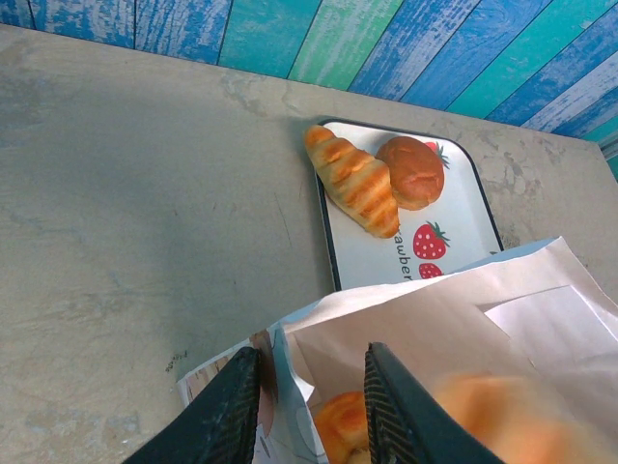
The image puts the round bun at pixel (409,171) at a depth of 446 mm.
The camera is separated from the point at (289,406) by 84 mm.
Of the counter at pixel (126,213) and the ridged croissant at pixel (352,179), the one nearer the lens is the counter.
From where the picture was taken, the strawberry tray at pixel (377,262) is about 430 mm away.
distance from the round bun at pixel (409,171) to the ridged croissant at pixel (352,179) is roughly 88 mm
The distance between the camera and the point at (75,159) comes out to 341 mm.
